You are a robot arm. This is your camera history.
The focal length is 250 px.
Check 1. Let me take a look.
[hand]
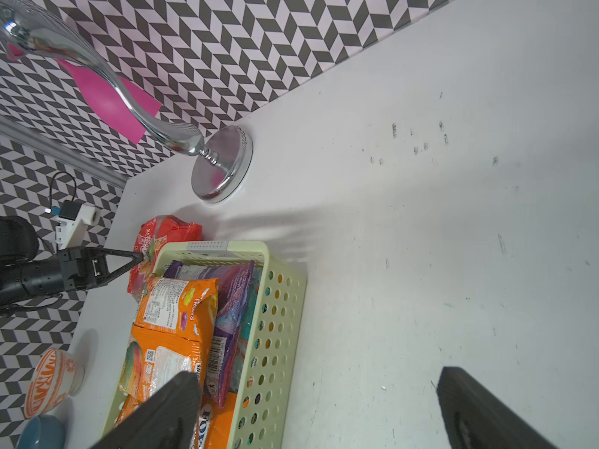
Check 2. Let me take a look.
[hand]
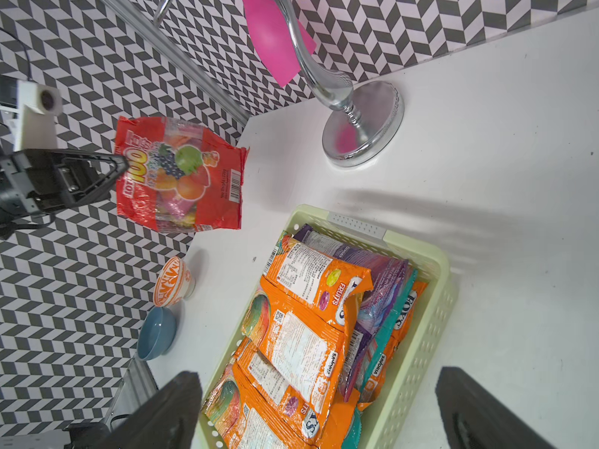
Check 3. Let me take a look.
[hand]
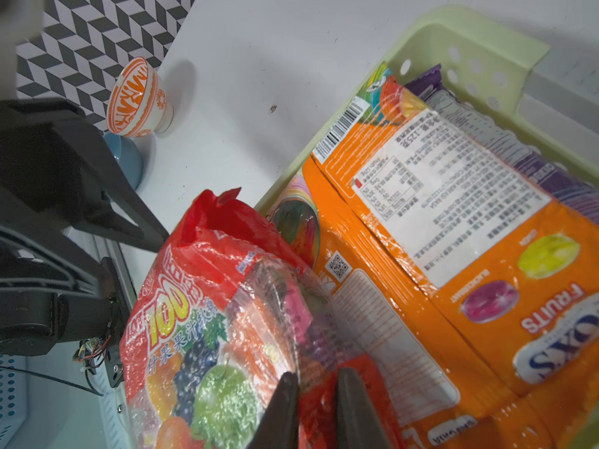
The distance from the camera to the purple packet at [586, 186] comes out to 110 millimeters.
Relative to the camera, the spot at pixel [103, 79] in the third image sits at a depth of 462 millimeters.
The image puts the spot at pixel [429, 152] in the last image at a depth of 119 millimeters.
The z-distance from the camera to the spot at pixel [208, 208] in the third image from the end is 450 millimeters.
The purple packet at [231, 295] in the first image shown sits 283 millimeters from the camera.
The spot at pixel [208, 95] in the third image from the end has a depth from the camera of 499 millimeters.
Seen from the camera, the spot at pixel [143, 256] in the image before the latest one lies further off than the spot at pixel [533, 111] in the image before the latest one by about 388 millimeters.
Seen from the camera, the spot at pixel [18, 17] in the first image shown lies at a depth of 281 millimeters.
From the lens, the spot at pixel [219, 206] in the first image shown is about 434 millimeters away.
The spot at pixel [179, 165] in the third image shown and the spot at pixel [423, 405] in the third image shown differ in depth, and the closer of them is the spot at pixel [423, 405] in the third image shown.
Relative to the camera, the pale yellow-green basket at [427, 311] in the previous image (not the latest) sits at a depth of 206 millimeters.
